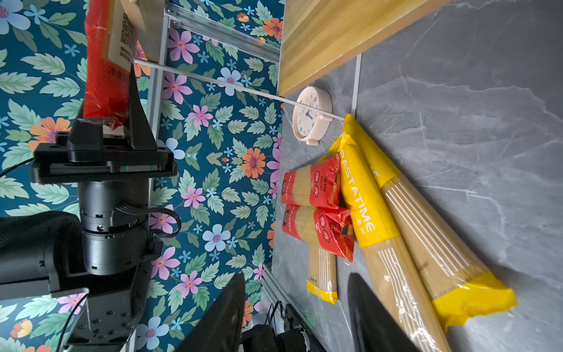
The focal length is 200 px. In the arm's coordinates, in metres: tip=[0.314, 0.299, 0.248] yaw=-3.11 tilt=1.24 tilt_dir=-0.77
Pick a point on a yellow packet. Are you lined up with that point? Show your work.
Yellow packet: pixel (466, 291)
Spot straight below the gripper: (292, 282)
Gap right in the picture ≈ -0.025 m (measured in the arm's xy plane; from this camera angle, the point appears right of the landing spot)
Gap up in the picture ≈ -0.034 m
Picture right, in the arm's axes = (cos(yaw), sin(yaw)) = (cos(-3.11), sin(-3.11)) = (-1.000, -0.032)
Picture up, in the arm's axes = (-sin(yaw), cos(yaw)) = (0.032, -1.000)
Move = gap right × picture right + gap up × picture up = -0.025 × (-1.000, -0.032) + (-0.034) × (0.032, -1.000) = (0.024, 0.035) m
Target = tip + move = (0.314, 0.299) + (0.024, 0.035) = (0.338, 0.334) m
Length of the move = √(0.024² + 0.035²) = 0.042 m
Lined up (within 0.02 m)? 0.042 ≥ 0.02, so no
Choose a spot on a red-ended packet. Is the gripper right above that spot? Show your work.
Red-ended packet: pixel (110, 31)
Spot straight below the gripper: (292, 282)
Gap right in the picture ≈ -0.094 m
Gap up in the picture ≈ 0.175 m
Picture right, in the arm's axes = (cos(yaw), sin(yaw)) = (cos(-3.11), sin(-3.11)) = (-1.000, -0.032)
Picture up, in the arm's axes = (-sin(yaw), cos(yaw)) = (0.032, -1.000)
Move = gap right × picture right + gap up × picture up = -0.094 × (-1.000, -0.032) + 0.175 × (0.032, -1.000) = (0.100, -0.172) m
Target = tip + move = (0.314, 0.299) + (0.100, -0.172) = (0.414, 0.127) m
Length of the move = √(0.100² + (-0.172)²) = 0.199 m
Lined up (within 0.02 m)? 0.199 ≥ 0.02, so no
